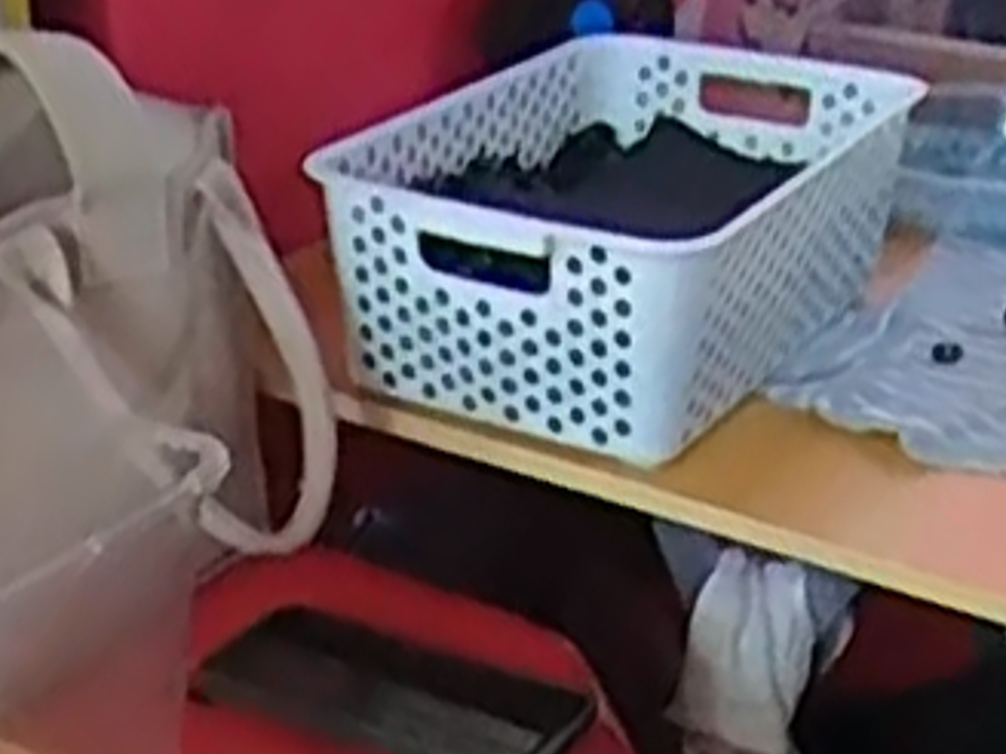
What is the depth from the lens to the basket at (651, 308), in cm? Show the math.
Opposite edges: (302, 171), (898, 171)
Physical span parallel to the image plane ≈ 30.8 cm
Span in pixels = 898 - 302 = 596 px
Focal length ≈ 1890 px
Depth = focal length * physical span / span in pixels = 1890 * 30.8 / 596 = 97.7 cm
